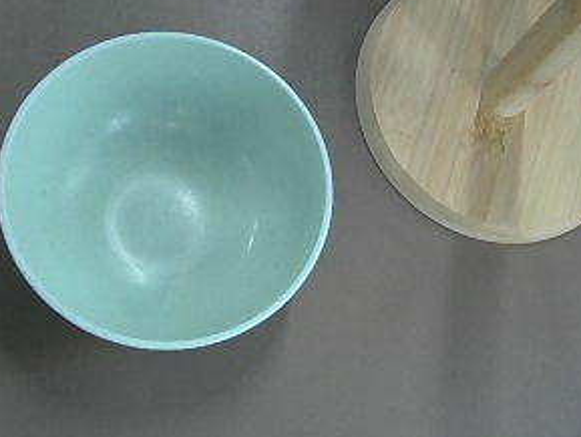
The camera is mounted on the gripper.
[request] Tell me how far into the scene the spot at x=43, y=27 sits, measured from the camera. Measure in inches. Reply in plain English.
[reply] Looking through the camera, the spot at x=43, y=27 is about 17.5 in away.
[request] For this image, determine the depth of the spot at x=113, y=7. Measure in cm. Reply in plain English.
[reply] Seen from the camera, the spot at x=113, y=7 lies at a depth of 45.4 cm.
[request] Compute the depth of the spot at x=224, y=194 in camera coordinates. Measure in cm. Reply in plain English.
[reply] From where the picture was taken, the spot at x=224, y=194 is about 42.2 cm away.
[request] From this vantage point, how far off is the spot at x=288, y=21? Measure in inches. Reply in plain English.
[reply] The range from the camera to the spot at x=288, y=21 is 18.4 in.
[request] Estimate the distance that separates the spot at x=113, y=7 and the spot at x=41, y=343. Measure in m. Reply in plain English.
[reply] The segment joining the spot at x=113, y=7 and the spot at x=41, y=343 has a length of 0.165 m.
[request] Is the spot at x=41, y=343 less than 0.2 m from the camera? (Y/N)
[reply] N
